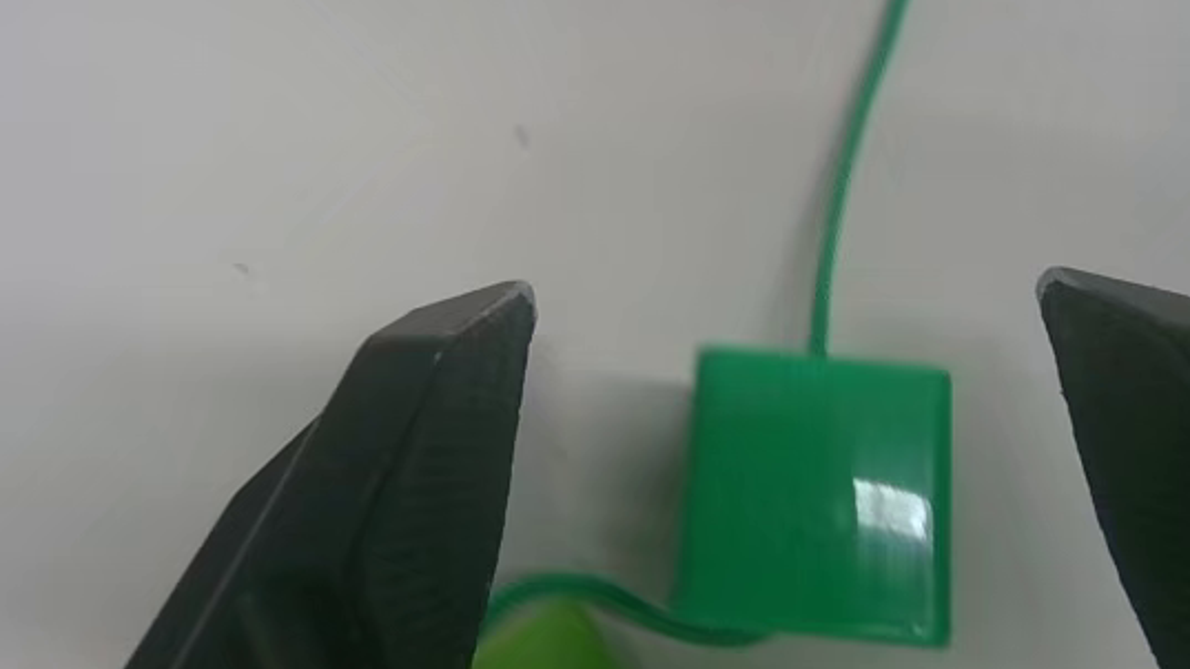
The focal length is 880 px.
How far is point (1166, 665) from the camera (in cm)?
7.5
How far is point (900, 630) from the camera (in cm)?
8.3
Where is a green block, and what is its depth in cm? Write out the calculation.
Pixel: (821, 455)
Edge pixels: (810, 632), (837, 359)
Apparent span = √((837 − 810)² + (632 − 359)²) = 274 px
True span ≈ 2.7 cm
Distance = focal length × true span ÷ apparent span = 880 × 2.7 ÷ 274 = 8.7 cm
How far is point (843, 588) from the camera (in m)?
0.084
